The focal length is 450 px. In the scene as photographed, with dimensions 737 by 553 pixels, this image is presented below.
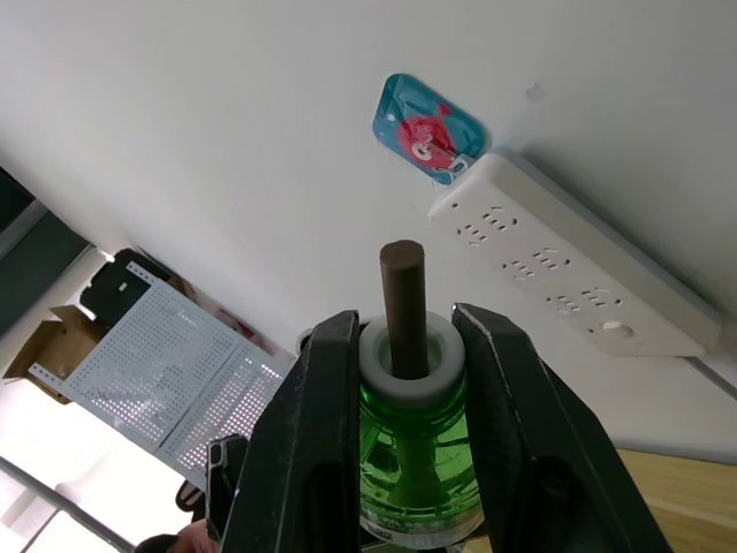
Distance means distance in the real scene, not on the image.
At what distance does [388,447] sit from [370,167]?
0.326 meters

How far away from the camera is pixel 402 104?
301 millimetres

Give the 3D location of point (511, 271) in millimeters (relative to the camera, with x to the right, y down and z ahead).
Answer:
(103, -3, 325)

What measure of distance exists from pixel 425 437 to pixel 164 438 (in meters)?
1.451

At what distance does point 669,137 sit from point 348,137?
23.0 centimetres

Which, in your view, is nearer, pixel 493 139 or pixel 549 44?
pixel 549 44

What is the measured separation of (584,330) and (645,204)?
0.111m

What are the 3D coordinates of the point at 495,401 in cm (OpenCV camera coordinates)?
(2.0, 2.0, 7.1)

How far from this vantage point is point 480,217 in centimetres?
29.4

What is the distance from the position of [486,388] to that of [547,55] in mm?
204

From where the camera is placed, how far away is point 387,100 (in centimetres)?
30.6

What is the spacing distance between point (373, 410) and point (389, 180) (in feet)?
1.046

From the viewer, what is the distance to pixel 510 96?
248 mm

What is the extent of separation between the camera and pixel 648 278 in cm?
25.8

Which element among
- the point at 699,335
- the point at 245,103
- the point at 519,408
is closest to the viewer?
the point at 519,408

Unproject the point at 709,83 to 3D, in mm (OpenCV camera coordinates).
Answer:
(145, -82, 189)

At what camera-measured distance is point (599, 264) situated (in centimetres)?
26.2

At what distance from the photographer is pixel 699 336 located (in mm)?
264

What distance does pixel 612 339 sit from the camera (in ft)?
1.045

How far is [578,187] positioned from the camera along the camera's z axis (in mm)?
271

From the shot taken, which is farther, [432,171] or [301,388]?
[432,171]

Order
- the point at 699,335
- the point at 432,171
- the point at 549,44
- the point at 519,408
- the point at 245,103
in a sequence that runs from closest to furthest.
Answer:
the point at 519,408
the point at 549,44
the point at 699,335
the point at 432,171
the point at 245,103

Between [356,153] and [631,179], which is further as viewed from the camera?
[356,153]
